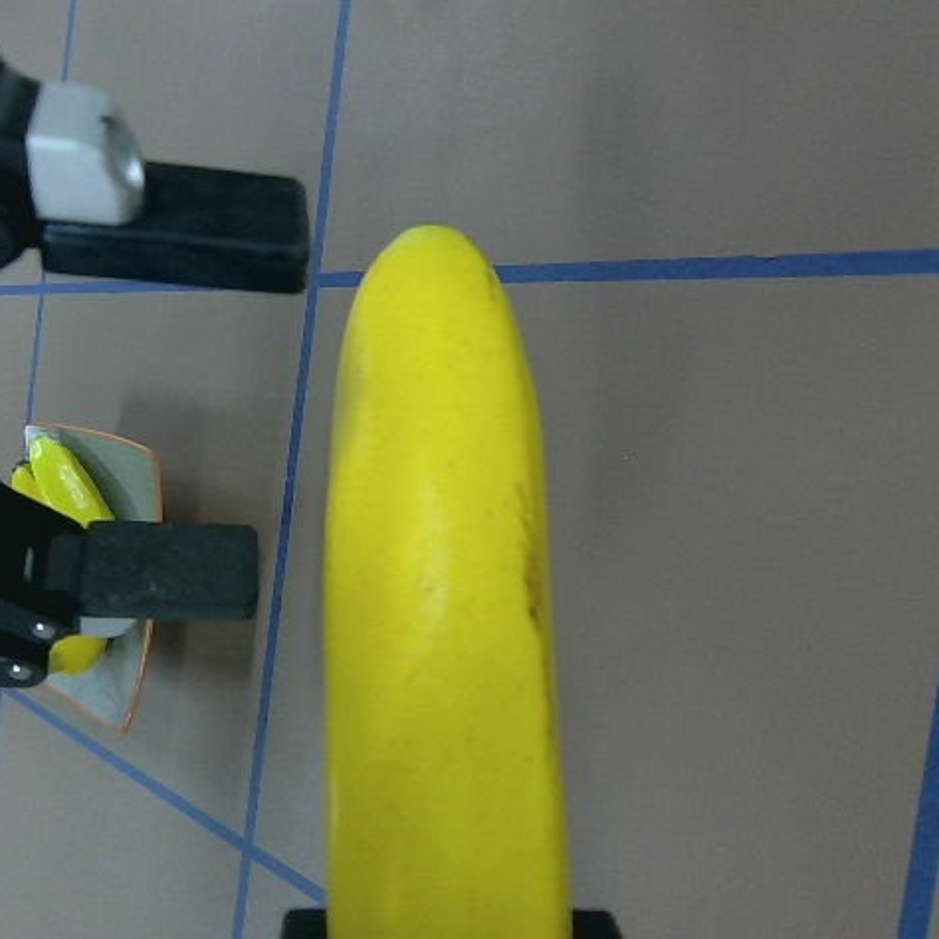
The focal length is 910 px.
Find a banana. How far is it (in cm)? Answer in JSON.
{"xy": [444, 779], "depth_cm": 13.9}
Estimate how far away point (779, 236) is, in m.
0.411
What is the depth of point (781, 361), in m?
0.407
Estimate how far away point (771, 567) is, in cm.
40.5
